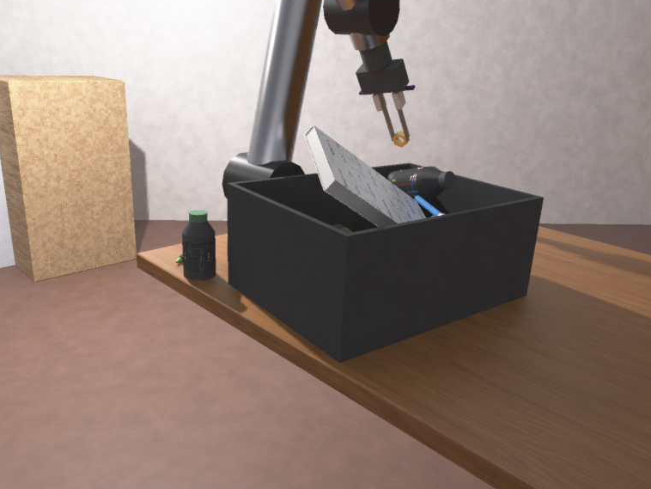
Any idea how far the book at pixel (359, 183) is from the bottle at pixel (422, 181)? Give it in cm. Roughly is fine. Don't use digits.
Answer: Twenty centimetres.
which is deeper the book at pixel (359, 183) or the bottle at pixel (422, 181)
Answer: The bottle.
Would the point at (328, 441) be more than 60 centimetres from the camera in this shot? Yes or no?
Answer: Yes.
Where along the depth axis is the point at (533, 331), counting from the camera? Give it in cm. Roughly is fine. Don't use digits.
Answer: Eighty-four centimetres.
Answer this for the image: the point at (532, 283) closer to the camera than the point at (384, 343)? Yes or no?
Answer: No.
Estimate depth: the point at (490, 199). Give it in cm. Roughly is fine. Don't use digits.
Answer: Ninety-seven centimetres.
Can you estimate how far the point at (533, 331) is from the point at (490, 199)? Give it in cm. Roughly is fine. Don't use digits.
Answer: Twenty-five centimetres.
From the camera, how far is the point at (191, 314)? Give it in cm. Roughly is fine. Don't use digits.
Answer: Two hundred eighteen centimetres.
